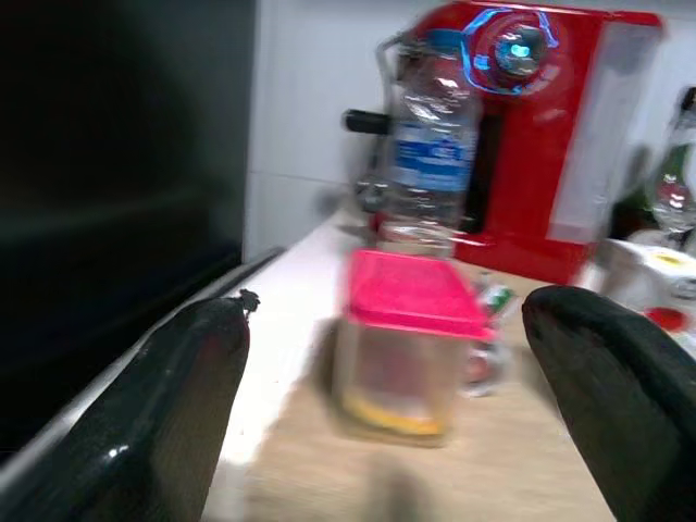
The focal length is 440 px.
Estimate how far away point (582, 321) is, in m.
0.079
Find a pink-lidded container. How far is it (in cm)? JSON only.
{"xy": [414, 315], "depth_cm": 18.3}
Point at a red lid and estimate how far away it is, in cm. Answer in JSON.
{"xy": [397, 290], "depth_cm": 20.3}
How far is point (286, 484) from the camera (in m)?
0.179
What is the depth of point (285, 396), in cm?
22.5
